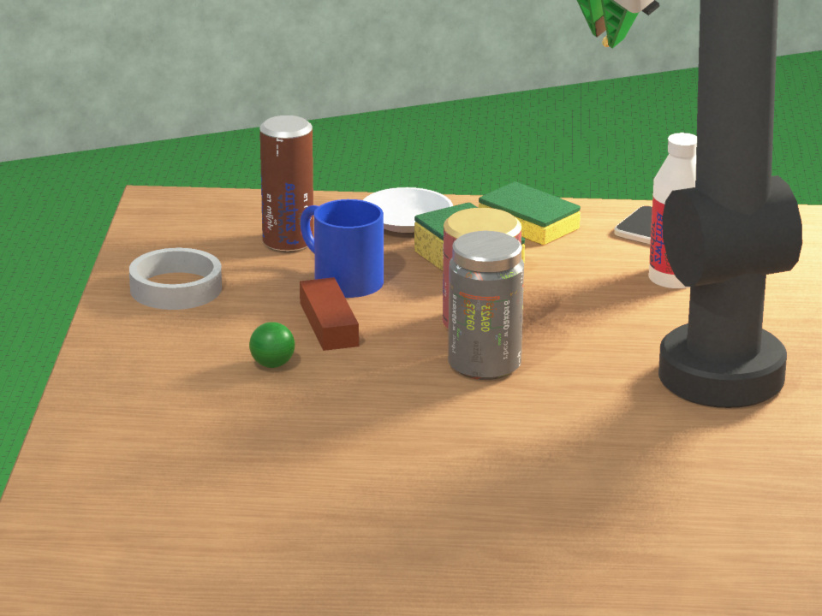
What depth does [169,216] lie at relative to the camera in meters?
2.63

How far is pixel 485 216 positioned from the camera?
237.0cm

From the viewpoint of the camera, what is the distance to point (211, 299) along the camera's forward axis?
245.1 centimetres

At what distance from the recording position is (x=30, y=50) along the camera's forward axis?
4.85m

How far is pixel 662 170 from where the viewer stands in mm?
2449

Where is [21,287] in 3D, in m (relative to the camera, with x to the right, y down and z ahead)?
(-0.694, -0.036, 4.425)

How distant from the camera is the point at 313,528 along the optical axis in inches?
81.70

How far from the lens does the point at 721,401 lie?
7.404 ft

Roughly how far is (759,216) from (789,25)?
10.920 ft

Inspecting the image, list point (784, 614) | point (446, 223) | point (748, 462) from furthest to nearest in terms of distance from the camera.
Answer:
1. point (446, 223)
2. point (748, 462)
3. point (784, 614)

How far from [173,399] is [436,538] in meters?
0.34

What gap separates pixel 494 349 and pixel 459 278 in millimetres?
76

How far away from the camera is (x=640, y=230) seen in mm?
2586

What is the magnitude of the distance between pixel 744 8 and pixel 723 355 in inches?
12.96

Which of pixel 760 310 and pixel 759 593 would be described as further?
pixel 760 310

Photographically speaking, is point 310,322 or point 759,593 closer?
point 759,593

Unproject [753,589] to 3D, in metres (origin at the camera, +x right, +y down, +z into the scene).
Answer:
(0.275, 0.227, 1.995)

